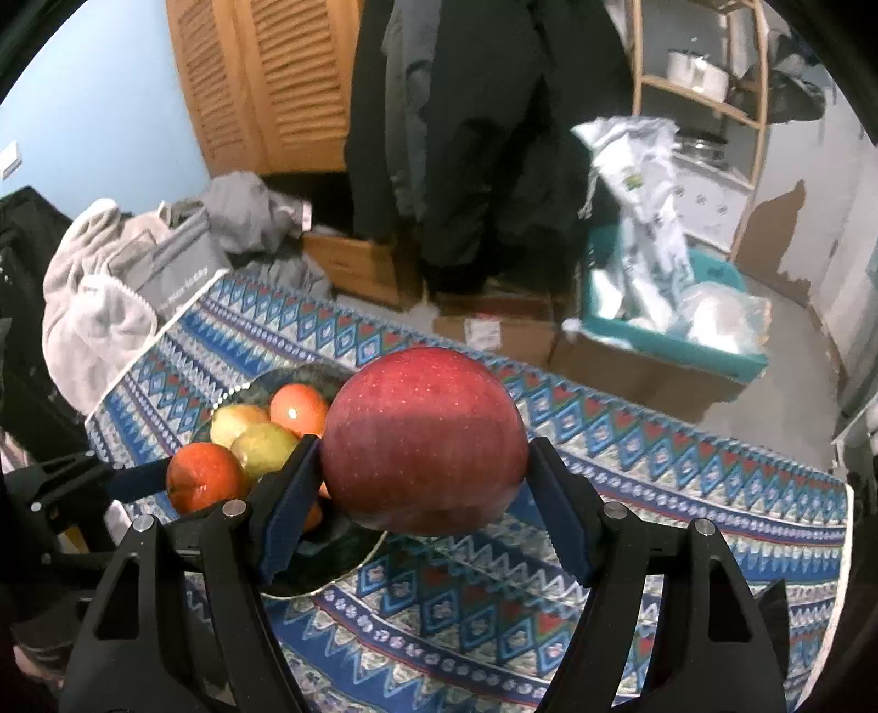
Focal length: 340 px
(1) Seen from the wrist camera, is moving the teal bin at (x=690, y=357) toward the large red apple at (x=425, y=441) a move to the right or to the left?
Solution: left
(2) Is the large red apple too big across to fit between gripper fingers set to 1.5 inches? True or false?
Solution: true
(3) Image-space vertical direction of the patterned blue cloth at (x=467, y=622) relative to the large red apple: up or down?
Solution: down
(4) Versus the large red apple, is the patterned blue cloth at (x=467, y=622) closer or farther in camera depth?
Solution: farther
